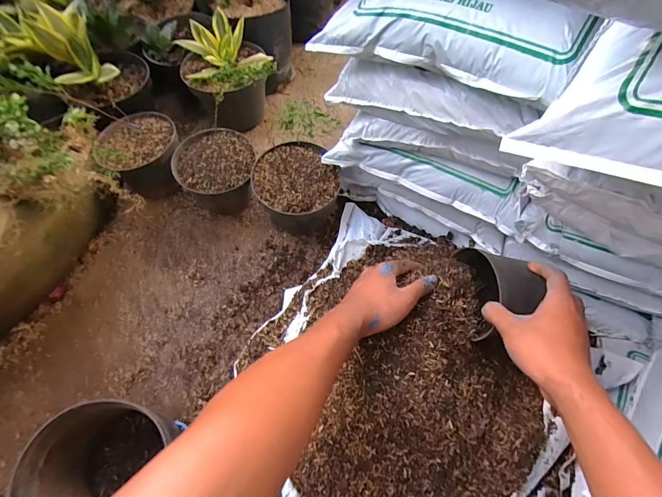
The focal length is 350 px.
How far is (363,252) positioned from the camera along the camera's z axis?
601 mm

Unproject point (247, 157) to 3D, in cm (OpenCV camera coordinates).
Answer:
(-15.2, -16.4, 63.2)

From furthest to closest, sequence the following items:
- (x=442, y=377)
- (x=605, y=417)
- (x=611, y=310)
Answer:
(x=611, y=310)
(x=442, y=377)
(x=605, y=417)

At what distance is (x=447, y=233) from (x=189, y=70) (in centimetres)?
60.9

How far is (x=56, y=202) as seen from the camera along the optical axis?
521 millimetres

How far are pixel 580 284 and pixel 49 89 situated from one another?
888 millimetres

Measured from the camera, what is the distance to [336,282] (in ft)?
1.832

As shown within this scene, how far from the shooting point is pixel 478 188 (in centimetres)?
51.8

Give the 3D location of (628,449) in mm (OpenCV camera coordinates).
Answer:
(223, 151, 262)

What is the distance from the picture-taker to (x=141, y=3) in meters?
0.824

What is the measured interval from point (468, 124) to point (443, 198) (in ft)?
0.476

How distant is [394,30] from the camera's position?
393 millimetres

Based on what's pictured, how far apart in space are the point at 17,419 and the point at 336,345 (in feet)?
1.795

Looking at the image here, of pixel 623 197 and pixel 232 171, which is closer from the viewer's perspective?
pixel 623 197

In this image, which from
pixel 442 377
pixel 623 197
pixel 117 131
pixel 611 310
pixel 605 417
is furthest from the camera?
pixel 117 131

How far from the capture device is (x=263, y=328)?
1.802ft

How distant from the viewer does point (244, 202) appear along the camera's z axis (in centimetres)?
70.2

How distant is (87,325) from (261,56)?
0.593 meters

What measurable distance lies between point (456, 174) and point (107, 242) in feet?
2.080

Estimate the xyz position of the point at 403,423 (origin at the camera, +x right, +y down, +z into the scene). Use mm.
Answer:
(83, 202, 402)

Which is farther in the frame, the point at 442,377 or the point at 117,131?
the point at 117,131

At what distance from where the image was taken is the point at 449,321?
442 millimetres
